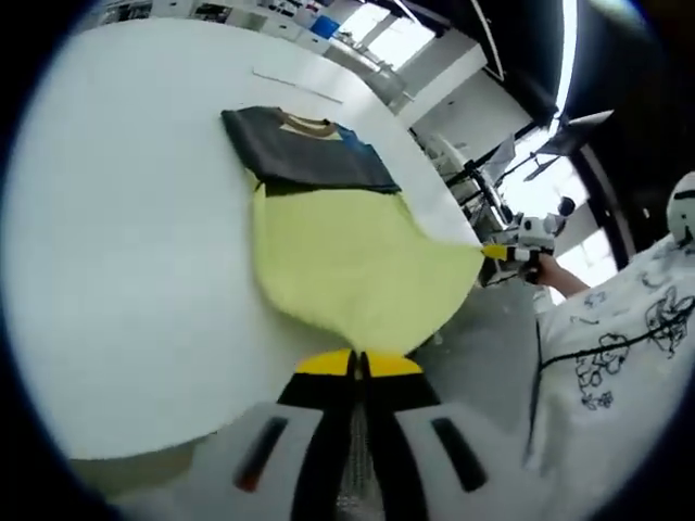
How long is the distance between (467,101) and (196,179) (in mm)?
5490

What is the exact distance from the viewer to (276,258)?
211mm

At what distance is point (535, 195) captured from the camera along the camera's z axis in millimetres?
3121

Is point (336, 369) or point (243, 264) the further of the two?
point (243, 264)

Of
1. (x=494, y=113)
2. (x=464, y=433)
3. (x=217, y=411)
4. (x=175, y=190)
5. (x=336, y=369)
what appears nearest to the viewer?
(x=464, y=433)

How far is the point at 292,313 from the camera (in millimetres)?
196

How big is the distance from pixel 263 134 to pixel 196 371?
30.0cm

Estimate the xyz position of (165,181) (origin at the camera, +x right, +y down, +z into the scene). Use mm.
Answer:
(-196, -75, 165)

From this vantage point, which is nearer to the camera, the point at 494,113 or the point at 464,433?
the point at 464,433

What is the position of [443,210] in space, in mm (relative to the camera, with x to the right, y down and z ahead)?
(266, -136, 655)

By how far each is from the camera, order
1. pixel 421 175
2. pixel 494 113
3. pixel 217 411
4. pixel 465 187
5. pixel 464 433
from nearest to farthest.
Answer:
pixel 464 433
pixel 217 411
pixel 421 175
pixel 465 187
pixel 494 113

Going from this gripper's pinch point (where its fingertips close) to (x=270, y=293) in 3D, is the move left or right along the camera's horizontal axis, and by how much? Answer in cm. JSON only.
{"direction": "left", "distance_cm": 7.5}

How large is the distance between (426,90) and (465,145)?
155.7 cm

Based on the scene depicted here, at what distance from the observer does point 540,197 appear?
3.079 metres

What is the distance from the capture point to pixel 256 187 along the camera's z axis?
0.238 metres

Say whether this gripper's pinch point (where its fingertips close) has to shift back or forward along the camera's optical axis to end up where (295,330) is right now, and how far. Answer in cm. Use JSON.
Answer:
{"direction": "forward", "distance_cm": 7.4}

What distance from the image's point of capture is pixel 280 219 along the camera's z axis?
237 millimetres

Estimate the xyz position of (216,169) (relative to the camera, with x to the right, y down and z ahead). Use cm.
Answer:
(-16.1, -9.8, 21.5)

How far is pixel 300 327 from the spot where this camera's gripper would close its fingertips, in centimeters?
9.5

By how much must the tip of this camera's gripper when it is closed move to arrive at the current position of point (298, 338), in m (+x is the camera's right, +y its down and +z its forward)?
(-0.051, 0.026, 0.072)

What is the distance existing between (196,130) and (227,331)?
0.835 ft

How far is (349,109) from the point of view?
22.92 inches

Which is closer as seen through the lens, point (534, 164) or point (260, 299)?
point (260, 299)

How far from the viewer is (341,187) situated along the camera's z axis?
0.331 m

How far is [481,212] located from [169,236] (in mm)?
2346

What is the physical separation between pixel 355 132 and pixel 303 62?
462 millimetres

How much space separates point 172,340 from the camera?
123 mm
